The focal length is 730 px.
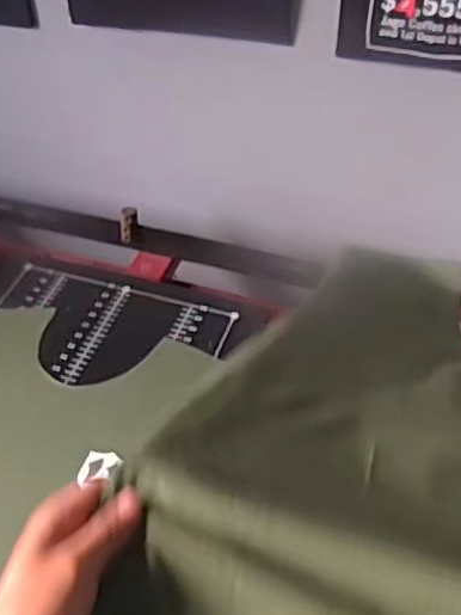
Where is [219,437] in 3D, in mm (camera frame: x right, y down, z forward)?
(-9, 88, 511)

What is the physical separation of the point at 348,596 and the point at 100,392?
0.516 meters

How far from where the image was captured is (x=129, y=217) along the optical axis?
1.034 meters

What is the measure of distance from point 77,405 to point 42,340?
113mm

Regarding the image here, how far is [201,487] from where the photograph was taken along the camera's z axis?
451 mm

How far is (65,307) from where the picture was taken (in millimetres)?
969

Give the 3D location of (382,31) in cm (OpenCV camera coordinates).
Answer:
(17.0, -31.3, 82.0)

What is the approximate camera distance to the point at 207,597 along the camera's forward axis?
419 mm

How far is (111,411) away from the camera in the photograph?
85.9 cm

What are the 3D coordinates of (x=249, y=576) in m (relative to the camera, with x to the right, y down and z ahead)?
(0.009, 0.149, 0.423)

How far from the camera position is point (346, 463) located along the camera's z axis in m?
0.525

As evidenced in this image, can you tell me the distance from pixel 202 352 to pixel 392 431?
0.392m

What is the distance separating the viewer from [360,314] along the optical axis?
2.490 ft

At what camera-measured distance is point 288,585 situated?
420 mm

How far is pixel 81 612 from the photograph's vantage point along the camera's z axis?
16.01 inches
